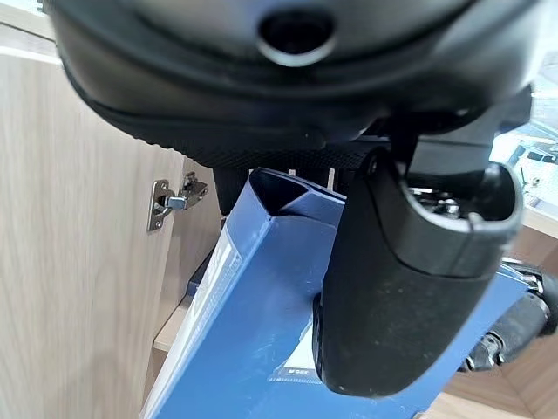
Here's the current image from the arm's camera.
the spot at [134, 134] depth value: 6.2cm
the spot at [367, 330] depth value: 7.1cm
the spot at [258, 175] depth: 9.7cm
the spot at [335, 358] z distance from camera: 8.2cm
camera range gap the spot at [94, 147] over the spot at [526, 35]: 14.8cm
